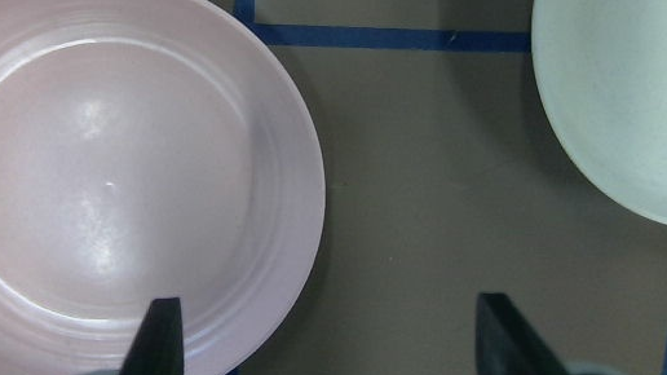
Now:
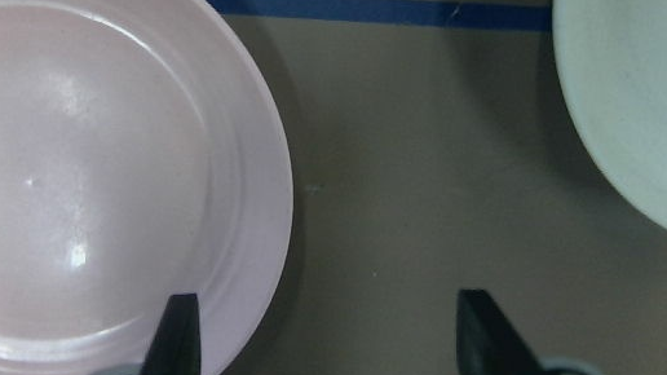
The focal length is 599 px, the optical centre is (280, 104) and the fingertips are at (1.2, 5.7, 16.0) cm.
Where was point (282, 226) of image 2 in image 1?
[315, 218]
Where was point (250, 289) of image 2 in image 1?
[287, 272]
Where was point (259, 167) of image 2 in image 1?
[295, 168]
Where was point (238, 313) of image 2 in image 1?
[278, 293]
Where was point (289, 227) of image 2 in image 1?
[322, 219]
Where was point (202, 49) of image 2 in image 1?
[248, 73]
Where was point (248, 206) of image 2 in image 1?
[286, 202]
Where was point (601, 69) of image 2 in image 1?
[573, 81]
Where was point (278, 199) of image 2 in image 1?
[312, 195]
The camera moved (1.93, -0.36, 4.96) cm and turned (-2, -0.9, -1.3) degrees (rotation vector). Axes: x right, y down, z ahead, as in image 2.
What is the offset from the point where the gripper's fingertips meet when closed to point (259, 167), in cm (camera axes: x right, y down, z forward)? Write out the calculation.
In image 1: (295, 168)
Lens distortion: small
With the camera's turn undone = (295, 168) rotated by (2, 0.9, 1.3) degrees = (303, 147)
Parallax in x = 303 - 259 = 44 px
Pixels from centre = 303 - 280 = 23 px
Depth = (focal length · move right - pixels from centre · move ahead) / parallax = (599 · 1.93 - 23 · 4.96) / 44 = (1156.07 - 114.08) / 44 = 1041.99 / 44 = 23.7 cm
Right of the camera = (x - centre x) · depth / focal length = (259 - 280) · 23.7 / 599 = -0.8 cm
Down from the camera = (y - centre y) · depth / focal length = (167 - 104) · 23.7 / 599 = 2.5 cm
Offset = (right, down, depth) - fingertips = (-0.8, 2.5, 23.7) - (1.2, 5.7, 16.0) = (-2.0, -3.2, 7.7) cm
Between the fingers? no
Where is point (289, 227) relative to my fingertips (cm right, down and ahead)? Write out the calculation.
In image 1: (322, 219)
Lens distortion: small
With the camera's turn undone = (322, 219) rotated by (2, 0.9, 1.3) degrees = (329, 199)
Parallax in x = 329 - 289 = 40 px
Pixels from centre = 329 - 280 = 49 px
Depth = (focal length · move right - pixels from centre · move ahead) / parallax = (599 · 1.93 - 49 · 4.96) / 40 = (1156.07 - 243.04) / 40 = 913.03 / 40 = 22.8 cm
Right of the camera = (x - centre x) · depth / focal length = (289 - 280) · 22.8 / 599 = 0.3 cm
Down from the camera = (y - centre y) · depth / focal length = (227 - 104) · 22.8 / 599 = 4.7 cm
Offset = (right, down, depth) - fingertips = (0.3, 4.7, 22.8) - (1.2, 5.7, 16.0) = (-0.9, -1.0, 6.8) cm
Between the fingers? no
